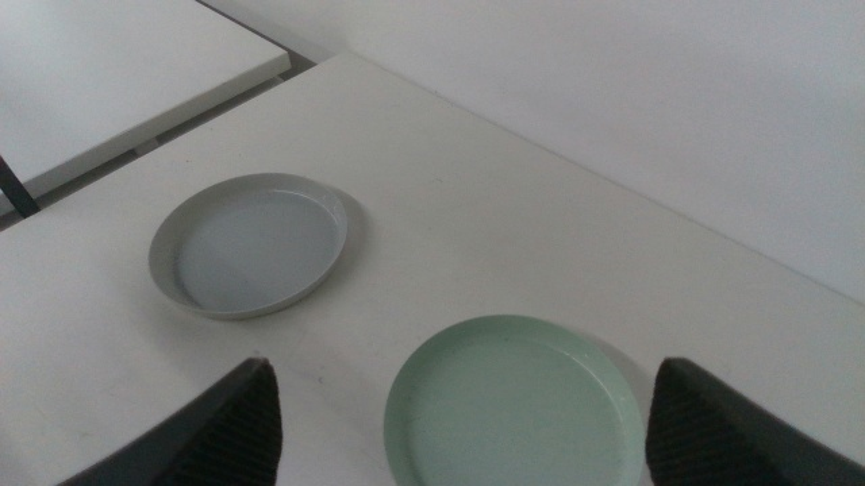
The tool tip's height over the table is 33.8 cm.
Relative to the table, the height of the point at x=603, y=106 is 8.5 cm.
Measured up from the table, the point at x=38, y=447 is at 0.0 cm.
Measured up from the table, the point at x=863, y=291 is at 2.1 cm.
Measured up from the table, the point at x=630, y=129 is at 7.2 cm.
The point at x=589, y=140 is 3.9 cm above the table.
